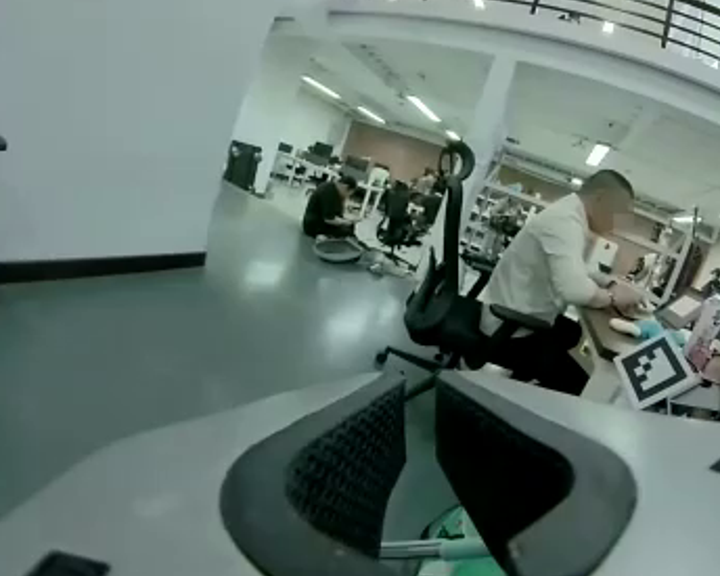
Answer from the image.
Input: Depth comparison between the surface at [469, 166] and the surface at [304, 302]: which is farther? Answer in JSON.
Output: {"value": "surface at [304, 302]"}
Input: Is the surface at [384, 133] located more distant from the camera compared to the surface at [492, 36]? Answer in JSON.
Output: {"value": true}
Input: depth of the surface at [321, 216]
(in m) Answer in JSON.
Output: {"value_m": 3.27}
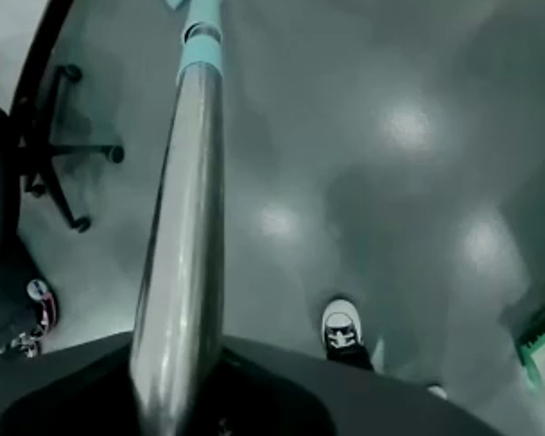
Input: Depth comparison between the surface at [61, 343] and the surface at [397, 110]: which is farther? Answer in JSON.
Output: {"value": "surface at [61, 343]"}
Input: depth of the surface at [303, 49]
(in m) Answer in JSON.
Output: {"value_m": 0.62}
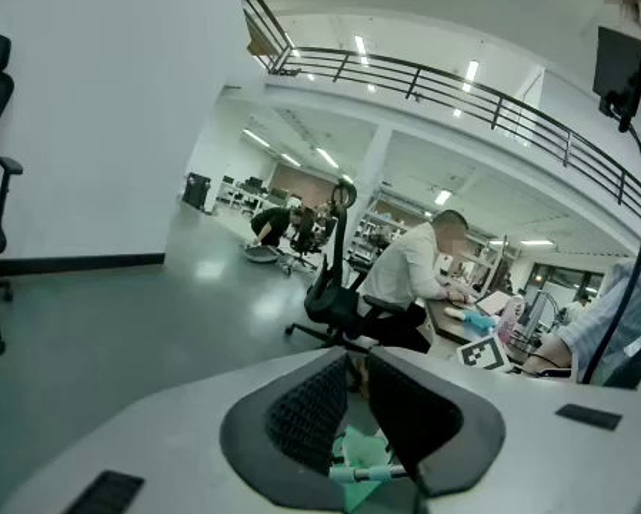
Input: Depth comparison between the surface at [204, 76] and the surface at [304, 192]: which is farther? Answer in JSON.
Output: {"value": "surface at [304, 192]"}
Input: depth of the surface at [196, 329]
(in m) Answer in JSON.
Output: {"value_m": 1.27}
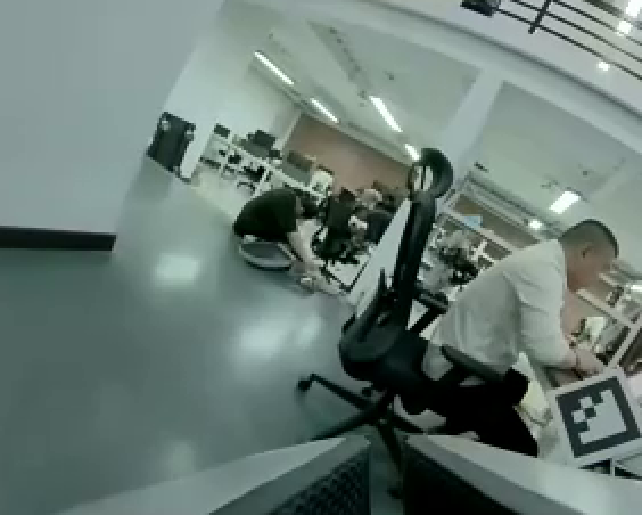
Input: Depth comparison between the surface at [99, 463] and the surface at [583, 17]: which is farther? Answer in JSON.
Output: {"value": "surface at [583, 17]"}
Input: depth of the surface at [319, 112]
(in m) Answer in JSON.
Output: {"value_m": 4.95}
